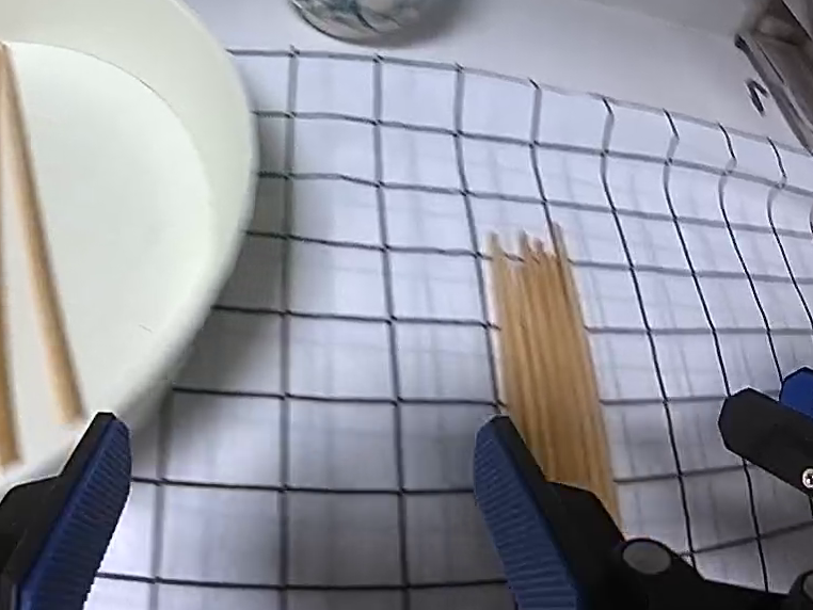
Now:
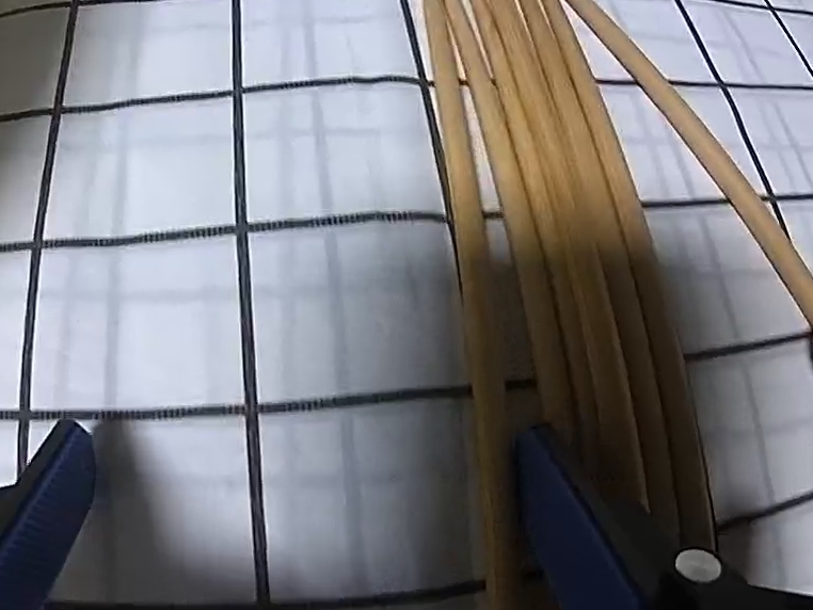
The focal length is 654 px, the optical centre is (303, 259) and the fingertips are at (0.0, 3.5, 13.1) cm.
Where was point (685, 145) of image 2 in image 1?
[618, 369]
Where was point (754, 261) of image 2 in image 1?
[651, 436]
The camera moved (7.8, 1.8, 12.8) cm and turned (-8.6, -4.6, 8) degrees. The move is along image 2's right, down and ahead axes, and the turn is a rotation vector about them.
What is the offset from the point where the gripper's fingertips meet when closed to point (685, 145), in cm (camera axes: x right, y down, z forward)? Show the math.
Match in image 1: (618, 369)
Lens distortion: too large to triangulate
Estimated depth: about 15.2 cm
Right of the camera: about 10.3 cm
Down from the camera: about -3.1 cm
Offset = (right, down, depth) - fingertips = (10.3, -3.1, 15.2) - (0.0, 3.5, 13.1) = (10.3, -6.6, 2.1) cm
Between the fingers? no
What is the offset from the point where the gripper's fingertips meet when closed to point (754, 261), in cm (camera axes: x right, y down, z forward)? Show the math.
Match in image 1: (651, 436)
Lens distortion: too large to triangulate
Estimated depth: about 13.7 cm
Right of the camera: about 11.4 cm
Down from the camera: about 0.1 cm
Offset = (right, down, depth) - fingertips = (11.4, 0.1, 13.7) - (0.0, 3.5, 13.1) = (11.4, -3.4, 0.6) cm
Between the fingers? no
